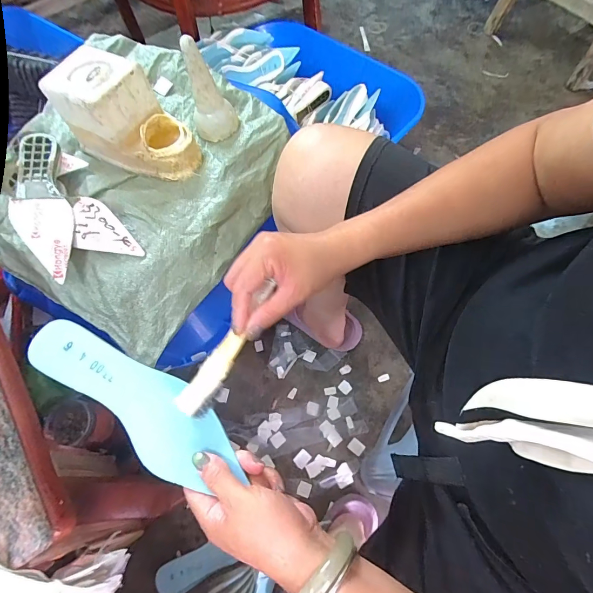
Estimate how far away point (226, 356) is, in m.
0.331
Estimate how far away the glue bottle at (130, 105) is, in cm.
55.1
